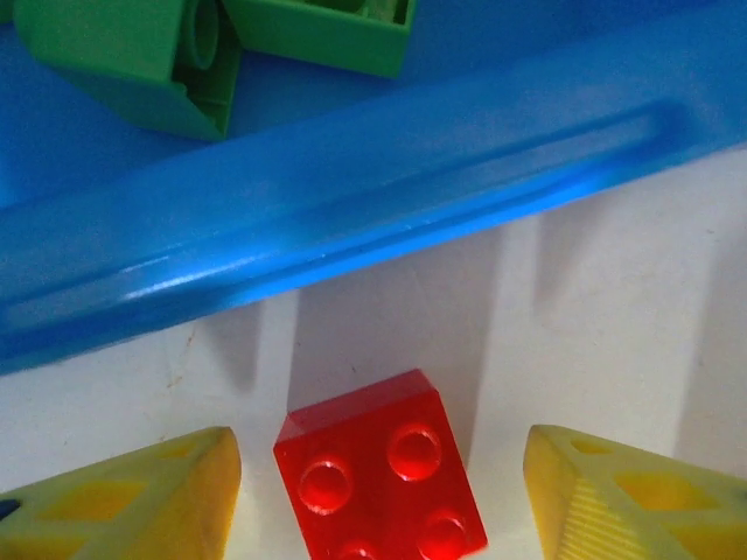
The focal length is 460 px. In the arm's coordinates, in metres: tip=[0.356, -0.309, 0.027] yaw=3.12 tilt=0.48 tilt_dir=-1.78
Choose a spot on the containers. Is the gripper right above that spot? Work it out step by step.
Containers: at (350, 198)
Spot straight below the gripper: (381, 450)
Offset right in the picture ~ -0.008 m
Offset up in the picture ~ 0.042 m
Picture right, in the arm's axes = (cos(yaw), sin(yaw)) = (cos(3.12), sin(3.12)) = (-1.000, 0.022)
Picture up, in the arm's axes = (-sin(yaw), cos(yaw)) = (-0.022, -1.000)
Move = offset right * picture right + offset up * picture up = -0.008 * (-1.000, 0.022) + 0.042 * (-0.022, -1.000) = (0.007, -0.042) m
Target = tip + move = (0.356, -0.309) + (0.007, -0.042) = (0.363, -0.351) m
Distance to move = sqrt(0.007**2 + (-0.042)**2) = 0.043 m
Lined up (within 0.02 m)? 0.043 >= 0.02, so no
